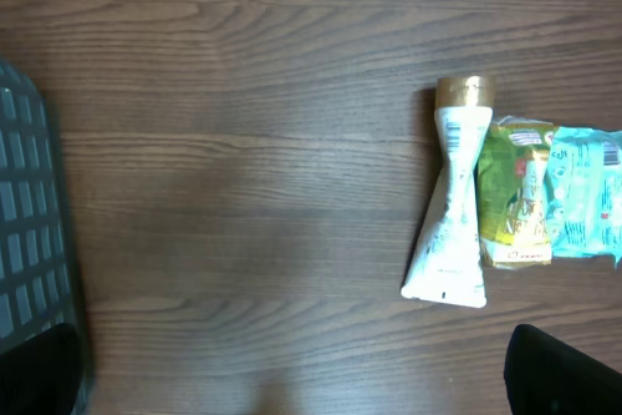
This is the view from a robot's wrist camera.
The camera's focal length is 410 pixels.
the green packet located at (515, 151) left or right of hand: right
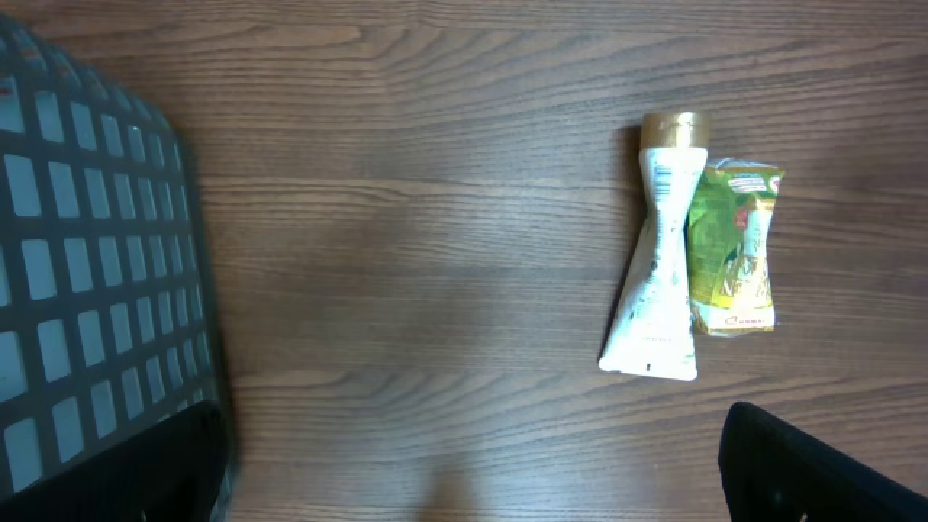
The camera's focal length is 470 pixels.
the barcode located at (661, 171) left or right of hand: right
